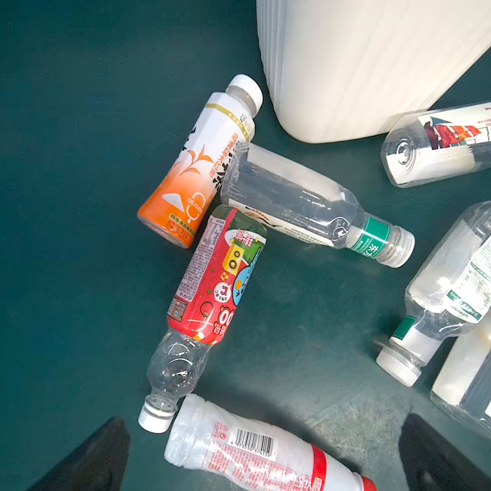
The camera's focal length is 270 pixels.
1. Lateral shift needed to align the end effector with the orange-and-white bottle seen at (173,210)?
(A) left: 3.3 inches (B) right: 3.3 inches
A
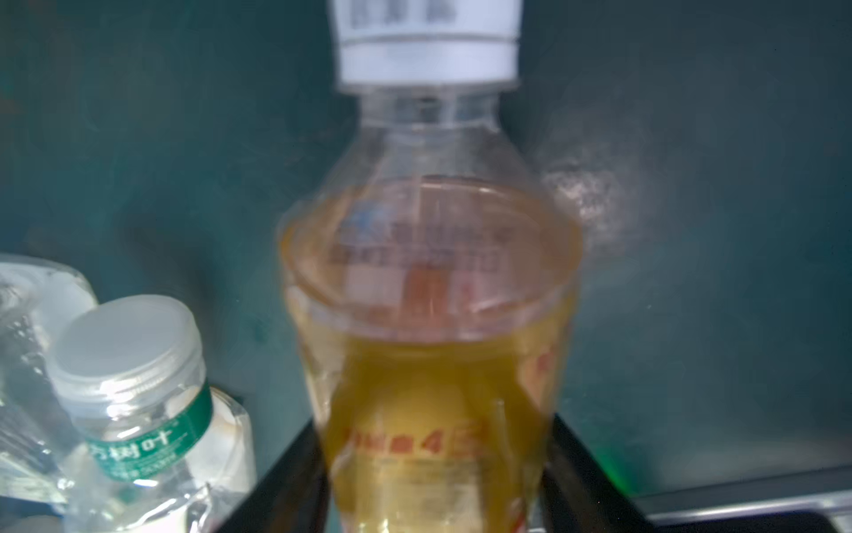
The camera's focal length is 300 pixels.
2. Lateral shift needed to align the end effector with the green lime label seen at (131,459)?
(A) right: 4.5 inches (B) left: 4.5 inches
B
